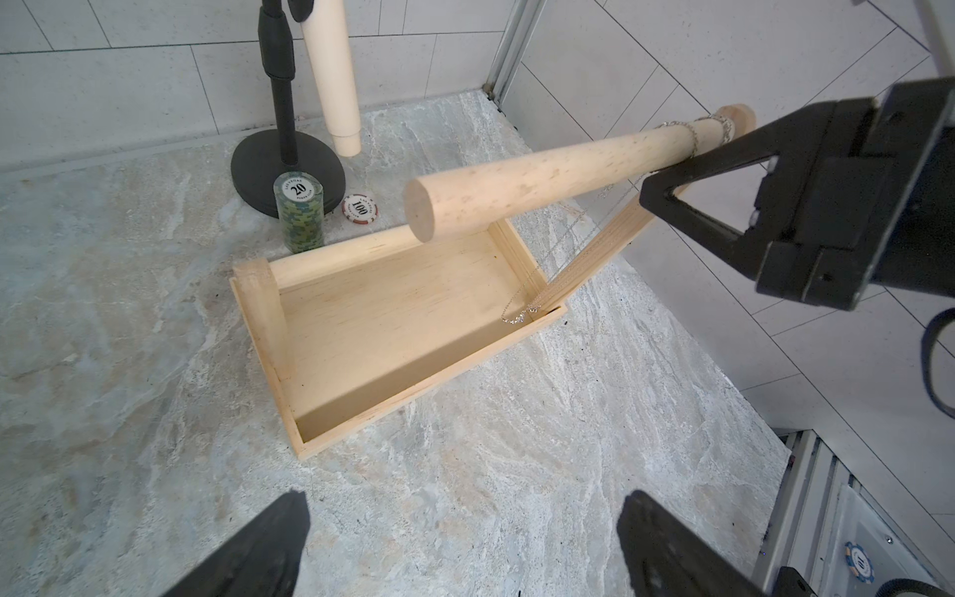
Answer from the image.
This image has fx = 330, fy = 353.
Input: Which side of the cream microphone located at (332, 78) do I nudge, left or right, so it ends up closer to the middle of the image?
Output: Left
Input: Which direction, left or right, in the image should the long dowel located at (543, 175) be carried to place it onto the red-white chip located at (359, 207)?
Output: Left
Input: Comparing closeness to the camera, which of these claims is a mistake: the red-white chip located at (359, 207) is nearer or the long dowel located at (543, 175) is nearer?
Output: The red-white chip is nearer
Input: If this photo were mirrored left to right, would the cream microphone located at (332, 78) end up on the left half?
Output: No
Input: Moving straight at a fixed speed, which of the red-white chip located at (359, 207) or the cream microphone located at (332, 78) would take the camera more seconds to touch?
Output: The red-white chip
Input: Which side of the red-white chip located at (359, 207), right or left in the camera view, faces away from the long dowel located at (543, 175)?
Output: Left
